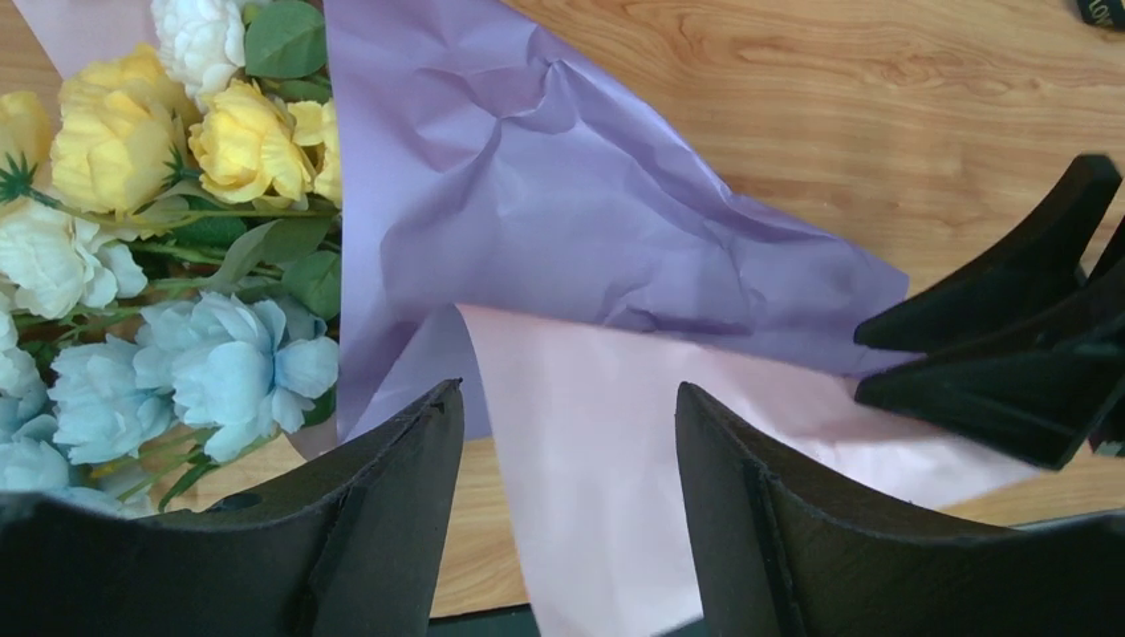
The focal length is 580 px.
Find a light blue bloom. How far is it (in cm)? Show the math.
Pixel: (114, 414)
Endpoints: (97, 344), (119, 456)
Size in pixels = √((119 - 97)² + (456 - 344)²) = 114 px
Physical size ≈ 4.7 cm
Distance = focal length × physical size / size in pixels = 580 × 4.7 / 114 = 23.9 cm
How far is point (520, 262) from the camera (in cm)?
30.1
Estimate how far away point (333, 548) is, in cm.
6.5
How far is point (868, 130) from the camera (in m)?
0.421
